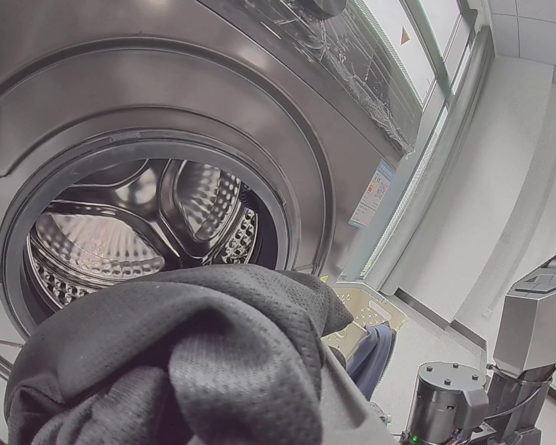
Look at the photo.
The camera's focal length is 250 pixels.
Query: I want to know how far the spot at pixel (423, 272) is from the camera.
A. 427 cm
B. 206 cm
Result: B. 206 cm
Query: I want to know how far the spot at pixel (94, 246) is from the camera.
A. 65 cm
B. 31 cm
C. 93 cm
D. 45 cm
Result: D. 45 cm
Query: I want to know how far the spot at pixel (305, 112) is from the camera.
A. 24 cm
B. 14 cm
C. 8 cm
D. 41 cm
Result: A. 24 cm
Query: I want to know how far the spot at pixel (359, 66) is from the camera.
A. 11 cm
B. 24 cm
Result: B. 24 cm
Query: I want to know how far the spot at pixel (489, 294) is from the camera.
A. 54 cm
B. 183 cm
C. 99 cm
Result: B. 183 cm
Query: I want to know how far the spot at pixel (309, 13) is from the camera.
A. 18 cm
B. 4 cm
C. 8 cm
Result: A. 18 cm
